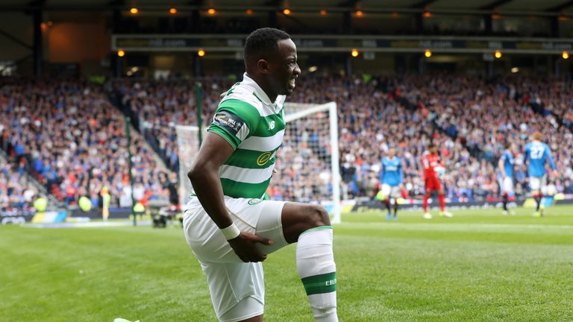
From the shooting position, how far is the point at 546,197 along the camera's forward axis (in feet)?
107

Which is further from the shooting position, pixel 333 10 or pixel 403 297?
pixel 333 10

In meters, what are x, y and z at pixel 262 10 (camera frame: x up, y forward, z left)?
(9.30, 45.34, 1.49)

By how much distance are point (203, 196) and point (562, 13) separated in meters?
51.3

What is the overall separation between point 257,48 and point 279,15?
43708 mm

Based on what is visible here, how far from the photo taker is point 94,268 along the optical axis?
38.2 feet

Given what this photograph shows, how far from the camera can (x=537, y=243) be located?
37.2ft

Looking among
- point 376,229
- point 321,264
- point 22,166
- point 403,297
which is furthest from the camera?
point 22,166

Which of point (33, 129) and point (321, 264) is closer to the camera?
point (321, 264)

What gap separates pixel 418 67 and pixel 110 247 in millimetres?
39183

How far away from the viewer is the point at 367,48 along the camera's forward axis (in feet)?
150

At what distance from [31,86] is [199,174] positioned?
40720mm

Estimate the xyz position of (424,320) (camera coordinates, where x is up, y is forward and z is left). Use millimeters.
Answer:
(-1188, 5469, -1028)

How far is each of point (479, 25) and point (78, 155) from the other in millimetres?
28719

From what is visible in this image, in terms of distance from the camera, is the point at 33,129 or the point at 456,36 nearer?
the point at 33,129

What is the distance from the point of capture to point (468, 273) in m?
7.76

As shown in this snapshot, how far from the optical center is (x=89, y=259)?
13078 millimetres

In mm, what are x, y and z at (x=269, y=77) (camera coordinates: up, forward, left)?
(456, 4004, 91)

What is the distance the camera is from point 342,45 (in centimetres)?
4553

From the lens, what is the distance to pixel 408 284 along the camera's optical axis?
23.7 feet

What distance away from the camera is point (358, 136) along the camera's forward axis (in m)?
39.6

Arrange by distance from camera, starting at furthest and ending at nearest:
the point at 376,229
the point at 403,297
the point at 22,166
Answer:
1. the point at 22,166
2. the point at 376,229
3. the point at 403,297

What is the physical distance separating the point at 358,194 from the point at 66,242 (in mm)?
16820
